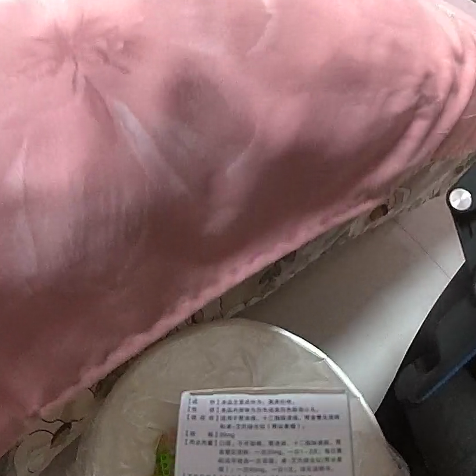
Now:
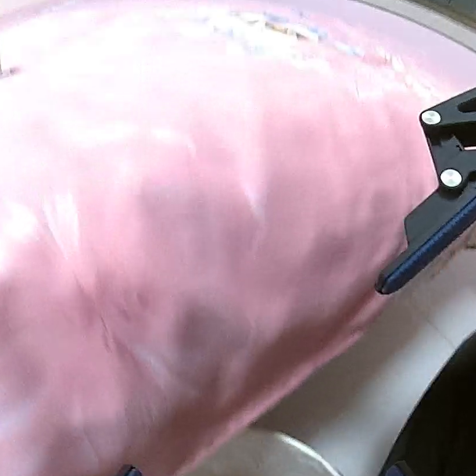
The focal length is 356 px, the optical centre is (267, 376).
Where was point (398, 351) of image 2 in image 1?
[397, 282]
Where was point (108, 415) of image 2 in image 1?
[60, 179]
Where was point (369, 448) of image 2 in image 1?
[368, 378]
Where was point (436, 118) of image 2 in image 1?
moved
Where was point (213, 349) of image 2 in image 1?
[208, 132]
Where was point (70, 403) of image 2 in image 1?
[12, 151]
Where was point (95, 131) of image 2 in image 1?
out of view
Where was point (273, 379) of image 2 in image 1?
[277, 221]
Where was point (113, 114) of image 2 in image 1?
out of view
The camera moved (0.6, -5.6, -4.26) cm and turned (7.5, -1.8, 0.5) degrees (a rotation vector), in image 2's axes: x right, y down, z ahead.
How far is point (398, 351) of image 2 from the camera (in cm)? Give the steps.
In image 1: (397, 282)
Lens distortion: too large to triangulate
Depth ≈ 77.6 cm
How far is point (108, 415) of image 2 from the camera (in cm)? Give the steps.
In image 1: (60, 179)
Lens distortion: too large to triangulate
Depth ≈ 12.2 cm
